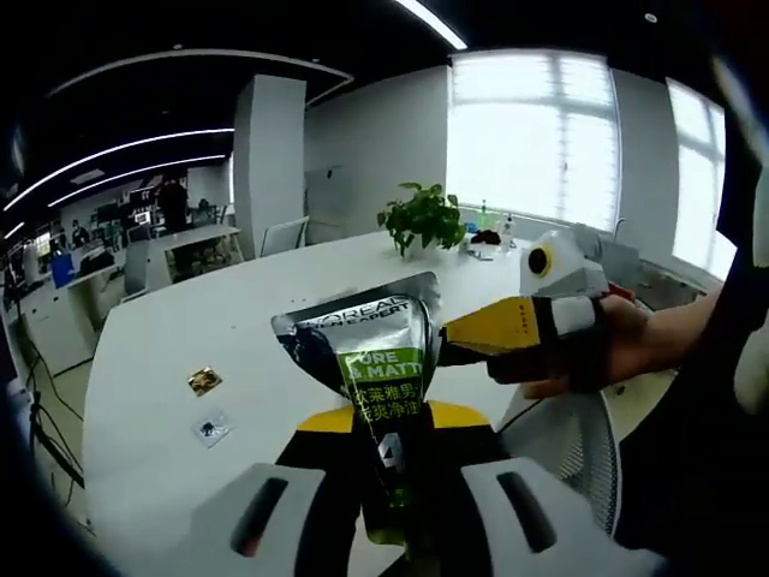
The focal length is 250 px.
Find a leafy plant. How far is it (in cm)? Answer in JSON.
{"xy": [428, 215], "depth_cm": 101.0}
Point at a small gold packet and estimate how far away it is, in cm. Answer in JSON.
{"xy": [204, 379], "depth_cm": 37.6}
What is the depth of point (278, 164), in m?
2.56
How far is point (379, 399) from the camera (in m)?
0.10
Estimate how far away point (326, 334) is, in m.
0.13
